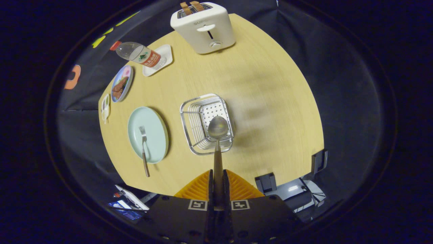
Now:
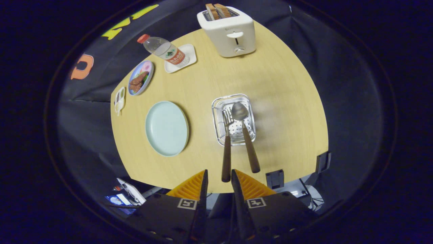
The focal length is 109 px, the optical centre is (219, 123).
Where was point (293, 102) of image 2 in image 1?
[280, 97]
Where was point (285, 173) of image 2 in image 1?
[276, 176]
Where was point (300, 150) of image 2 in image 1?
[291, 151]
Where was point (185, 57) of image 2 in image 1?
[161, 58]
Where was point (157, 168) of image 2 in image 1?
[146, 175]
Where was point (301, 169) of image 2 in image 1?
[294, 171]
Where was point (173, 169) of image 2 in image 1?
[160, 176]
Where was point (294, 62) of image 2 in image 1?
[279, 53]
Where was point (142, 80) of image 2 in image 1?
[123, 86]
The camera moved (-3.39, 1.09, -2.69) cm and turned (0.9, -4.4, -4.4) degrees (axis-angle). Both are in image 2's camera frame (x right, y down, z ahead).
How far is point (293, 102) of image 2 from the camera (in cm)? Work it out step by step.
Same point in image 1: (280, 97)
Lens distortion: too large to triangulate
Depth ≈ 25.6 cm
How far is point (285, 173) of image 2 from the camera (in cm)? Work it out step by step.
Same point in image 1: (276, 176)
Lens distortion: too large to triangulate
Depth ≈ 25.4 cm
